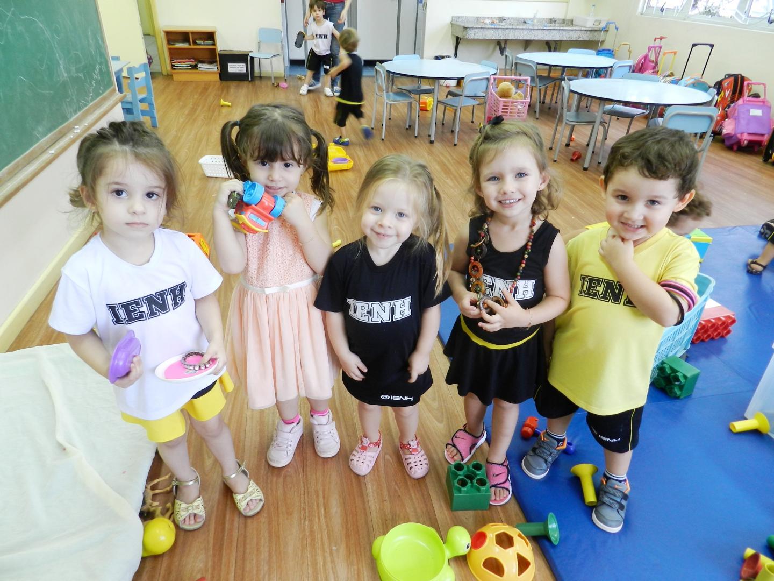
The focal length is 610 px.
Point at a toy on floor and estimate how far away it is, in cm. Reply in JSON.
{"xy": [158, 524], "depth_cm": 125.8}
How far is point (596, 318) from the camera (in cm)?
118.4
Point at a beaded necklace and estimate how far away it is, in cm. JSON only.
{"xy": [479, 268], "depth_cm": 119.5}
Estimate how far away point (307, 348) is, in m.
1.301
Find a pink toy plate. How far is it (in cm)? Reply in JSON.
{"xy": [180, 370], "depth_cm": 107.4}
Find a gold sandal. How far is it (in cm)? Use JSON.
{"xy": [186, 507], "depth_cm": 130.4}
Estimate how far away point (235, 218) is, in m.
1.103
